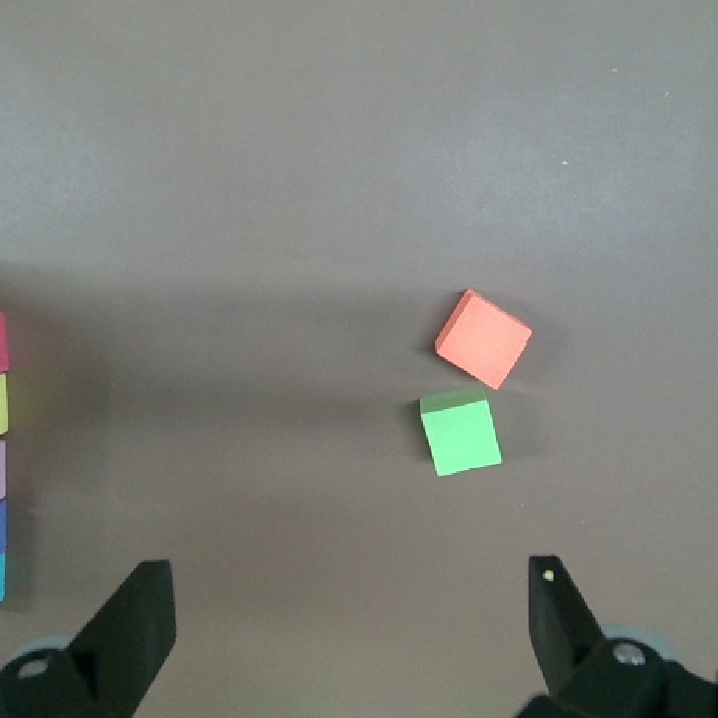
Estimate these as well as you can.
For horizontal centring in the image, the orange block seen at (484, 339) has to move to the left.
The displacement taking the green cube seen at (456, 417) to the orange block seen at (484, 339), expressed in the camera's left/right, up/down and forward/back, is 2 centimetres to the right, 7 centimetres up and 1 centimetre back.
